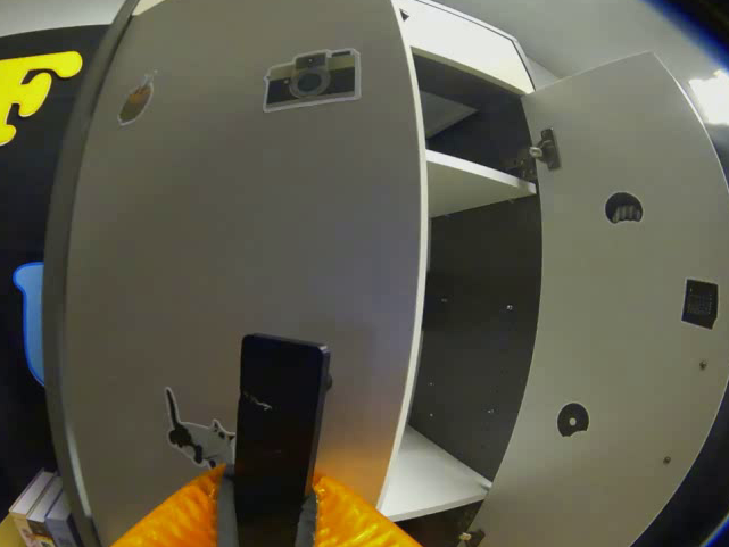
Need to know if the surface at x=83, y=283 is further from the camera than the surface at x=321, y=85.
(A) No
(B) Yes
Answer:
(B)
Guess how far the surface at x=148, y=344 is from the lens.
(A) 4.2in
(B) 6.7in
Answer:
(B)
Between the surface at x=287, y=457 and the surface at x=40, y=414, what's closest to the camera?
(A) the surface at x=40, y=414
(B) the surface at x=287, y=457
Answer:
(B)
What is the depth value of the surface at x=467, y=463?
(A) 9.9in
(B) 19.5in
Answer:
(B)
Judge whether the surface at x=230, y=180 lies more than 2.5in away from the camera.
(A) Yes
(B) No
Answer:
(A)
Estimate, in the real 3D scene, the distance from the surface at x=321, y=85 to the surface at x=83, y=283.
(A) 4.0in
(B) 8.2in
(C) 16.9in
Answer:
(B)
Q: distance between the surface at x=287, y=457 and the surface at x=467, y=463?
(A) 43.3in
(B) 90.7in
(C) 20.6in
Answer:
(C)
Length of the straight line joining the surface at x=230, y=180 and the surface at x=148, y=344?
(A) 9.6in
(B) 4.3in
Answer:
(B)
